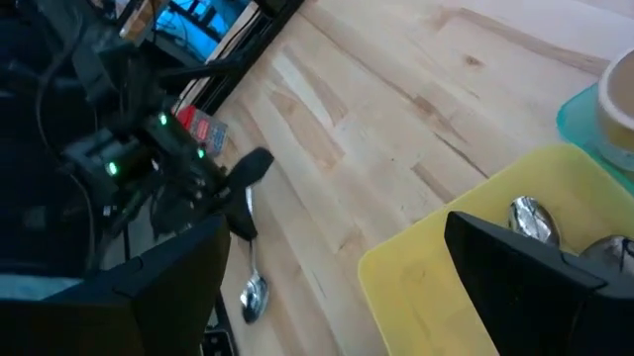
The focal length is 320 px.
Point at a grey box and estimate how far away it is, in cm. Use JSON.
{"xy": [203, 130], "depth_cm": 56.9}
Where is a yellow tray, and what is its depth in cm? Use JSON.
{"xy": [426, 288], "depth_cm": 30.1}
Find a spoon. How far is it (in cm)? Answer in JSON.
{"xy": [255, 293], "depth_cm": 41.9}
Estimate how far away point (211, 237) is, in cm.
9.0
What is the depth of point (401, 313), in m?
0.295
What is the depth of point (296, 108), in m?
0.506
